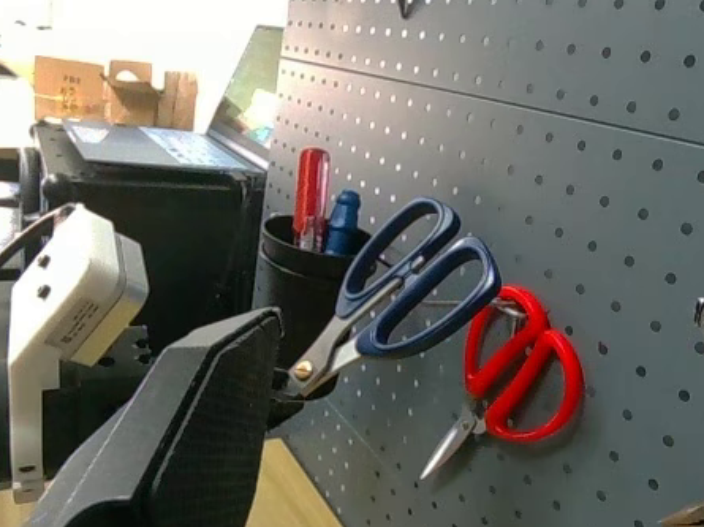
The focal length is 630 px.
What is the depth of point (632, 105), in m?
0.30
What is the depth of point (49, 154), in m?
0.86
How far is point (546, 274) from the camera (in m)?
0.34
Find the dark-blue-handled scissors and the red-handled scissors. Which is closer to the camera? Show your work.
Dark-blue-handled scissors: at (413, 277), depth ≈ 28.9 cm
Red-handled scissors: at (488, 413), depth ≈ 36.8 cm
Depths: 28.9 < 36.8
Closer to the camera: dark-blue-handled scissors
